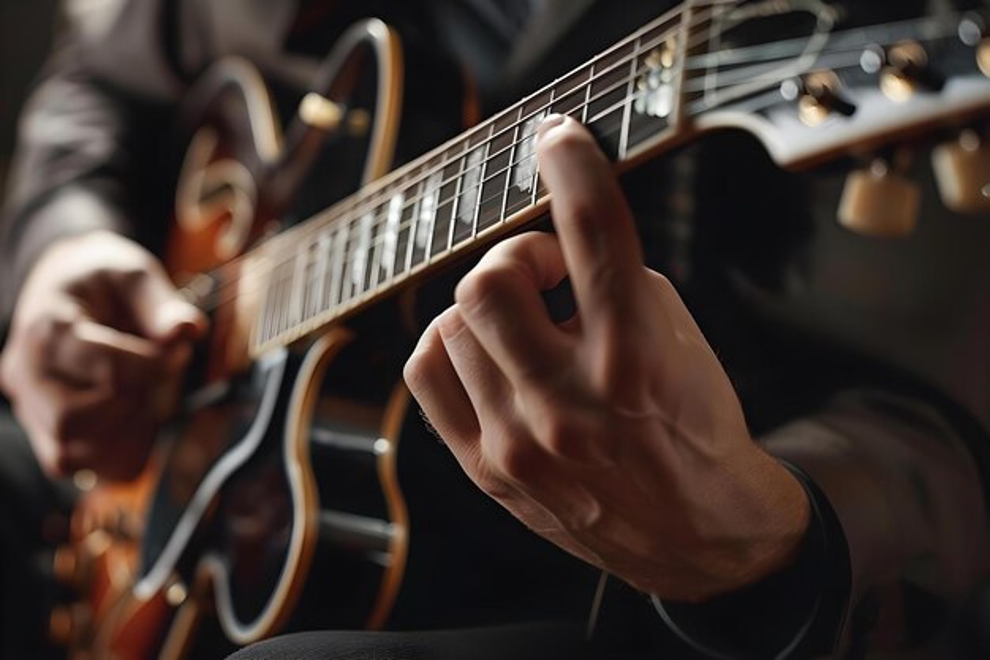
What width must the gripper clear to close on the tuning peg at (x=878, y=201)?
around 1.9cm

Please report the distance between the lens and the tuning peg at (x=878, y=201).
around 41.7cm

